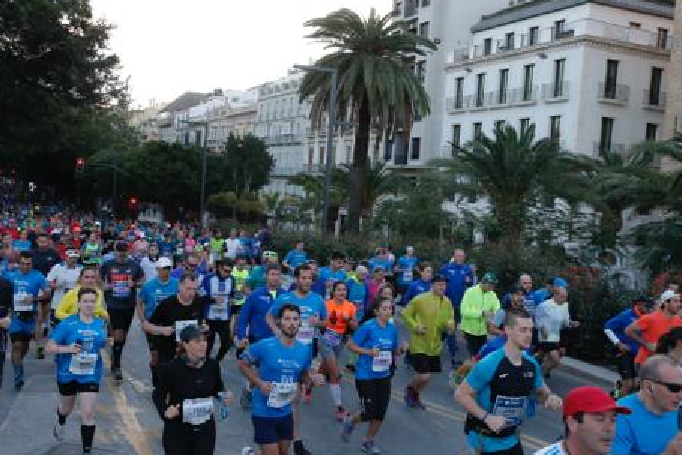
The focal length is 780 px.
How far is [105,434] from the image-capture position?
8215 mm

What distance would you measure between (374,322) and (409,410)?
8.15ft

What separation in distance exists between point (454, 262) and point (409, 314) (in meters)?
5.26

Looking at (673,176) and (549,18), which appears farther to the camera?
(549,18)

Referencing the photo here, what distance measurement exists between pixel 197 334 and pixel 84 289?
223 cm

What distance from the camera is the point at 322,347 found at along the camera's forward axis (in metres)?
9.98

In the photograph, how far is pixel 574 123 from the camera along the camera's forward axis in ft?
136

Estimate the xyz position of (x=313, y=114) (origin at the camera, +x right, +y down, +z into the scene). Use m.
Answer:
(-1.12, -4.51, 31.34)

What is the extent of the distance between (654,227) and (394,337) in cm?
1255

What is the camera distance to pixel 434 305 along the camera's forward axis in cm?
990

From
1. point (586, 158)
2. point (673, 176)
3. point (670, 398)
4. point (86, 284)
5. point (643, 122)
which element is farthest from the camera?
point (643, 122)

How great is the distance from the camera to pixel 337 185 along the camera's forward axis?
40627 millimetres

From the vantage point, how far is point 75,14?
32.5m

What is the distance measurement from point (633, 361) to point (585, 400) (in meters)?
7.53

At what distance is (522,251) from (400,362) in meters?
6.24

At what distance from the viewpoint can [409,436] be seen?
909 centimetres

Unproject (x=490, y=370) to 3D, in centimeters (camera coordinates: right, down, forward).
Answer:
(104, 100, 552)

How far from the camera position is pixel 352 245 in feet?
85.6

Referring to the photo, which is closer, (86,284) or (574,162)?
(86,284)

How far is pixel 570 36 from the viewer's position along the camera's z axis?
136 ft

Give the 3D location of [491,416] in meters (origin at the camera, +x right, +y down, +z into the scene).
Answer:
(0.93, 1.17, 4.89)

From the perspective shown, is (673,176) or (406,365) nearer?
(406,365)

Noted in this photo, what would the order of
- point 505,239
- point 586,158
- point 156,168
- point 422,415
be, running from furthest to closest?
1. point 156,168
2. point 586,158
3. point 505,239
4. point 422,415
